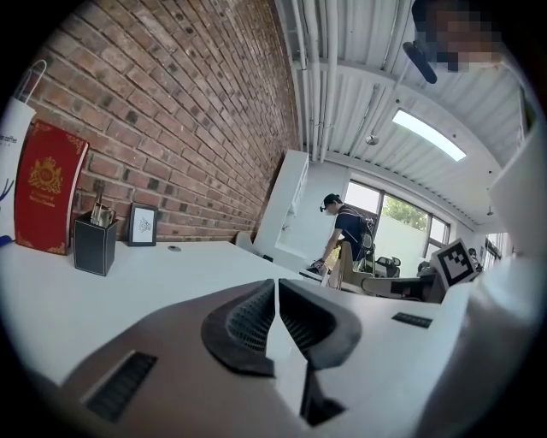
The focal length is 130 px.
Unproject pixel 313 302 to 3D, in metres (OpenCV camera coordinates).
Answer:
(0.024, 0.050, 0.068)

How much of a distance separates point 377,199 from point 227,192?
10.493 feet

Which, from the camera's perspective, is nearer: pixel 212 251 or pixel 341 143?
pixel 212 251

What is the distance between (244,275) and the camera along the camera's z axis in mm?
506

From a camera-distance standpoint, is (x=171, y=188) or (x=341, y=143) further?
(x=341, y=143)

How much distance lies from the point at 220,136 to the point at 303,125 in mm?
1634

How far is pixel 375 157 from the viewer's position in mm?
2068

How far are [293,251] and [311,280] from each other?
382 mm

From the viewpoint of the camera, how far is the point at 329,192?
8.189 ft

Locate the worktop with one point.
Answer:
[128, 282]

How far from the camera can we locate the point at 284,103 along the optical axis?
3.456 feet

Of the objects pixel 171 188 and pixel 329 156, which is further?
pixel 329 156

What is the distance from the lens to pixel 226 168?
729 mm

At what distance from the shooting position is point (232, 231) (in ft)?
3.436

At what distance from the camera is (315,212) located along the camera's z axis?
249.3 centimetres

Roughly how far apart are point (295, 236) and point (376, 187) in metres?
2.262

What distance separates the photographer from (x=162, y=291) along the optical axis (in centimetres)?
23.1

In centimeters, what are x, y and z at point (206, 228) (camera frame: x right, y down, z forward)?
(-41.1, 6.4, 74.0)
